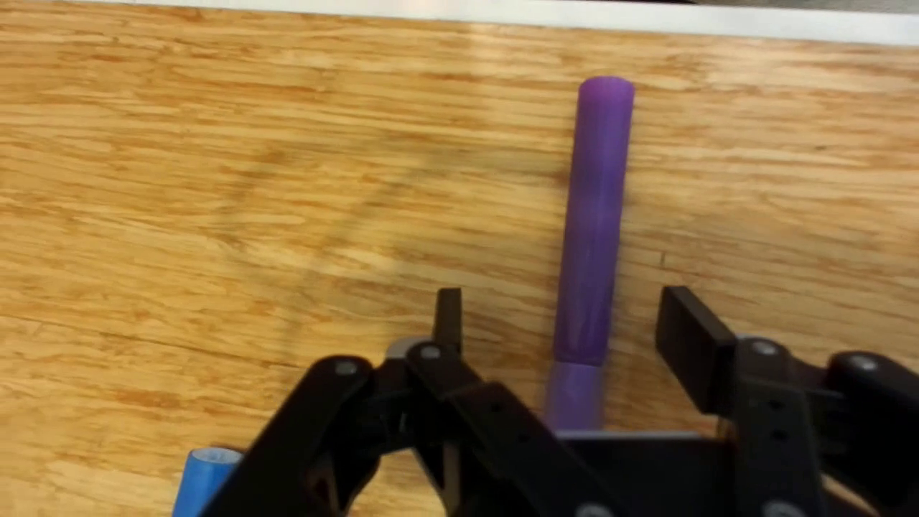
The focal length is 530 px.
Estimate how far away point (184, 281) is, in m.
0.200
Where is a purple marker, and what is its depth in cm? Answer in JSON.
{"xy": [607, 92], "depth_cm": 16.8}
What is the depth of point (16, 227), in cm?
21.6
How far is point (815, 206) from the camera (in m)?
0.169
